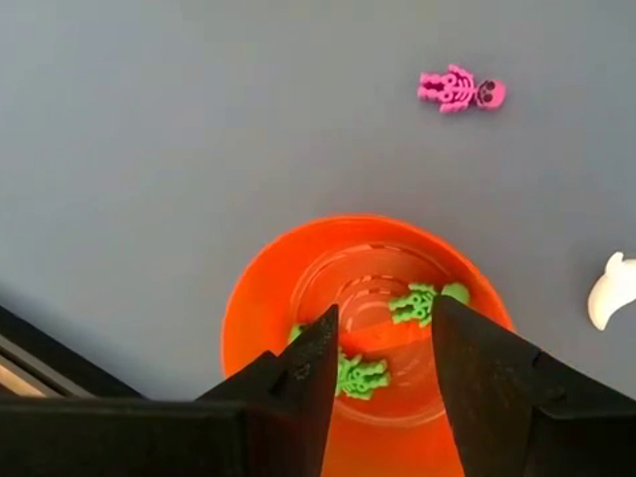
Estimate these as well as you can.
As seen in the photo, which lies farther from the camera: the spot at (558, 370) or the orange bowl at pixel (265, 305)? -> The orange bowl at pixel (265, 305).
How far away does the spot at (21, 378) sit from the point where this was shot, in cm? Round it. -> 26 cm.
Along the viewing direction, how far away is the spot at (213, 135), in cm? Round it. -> 22 cm.
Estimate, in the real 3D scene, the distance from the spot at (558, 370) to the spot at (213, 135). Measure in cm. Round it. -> 19 cm.
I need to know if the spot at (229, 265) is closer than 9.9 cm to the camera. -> No.
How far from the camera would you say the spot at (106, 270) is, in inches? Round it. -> 10 in.
